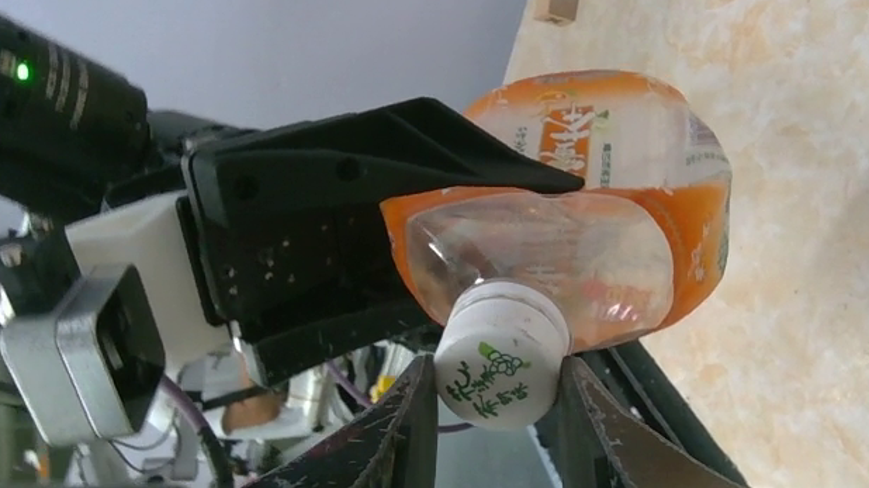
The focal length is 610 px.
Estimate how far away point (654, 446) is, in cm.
9.2
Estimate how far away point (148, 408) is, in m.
0.186
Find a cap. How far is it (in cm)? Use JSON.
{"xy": [504, 342], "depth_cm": 13.4}
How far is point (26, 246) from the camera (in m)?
0.157
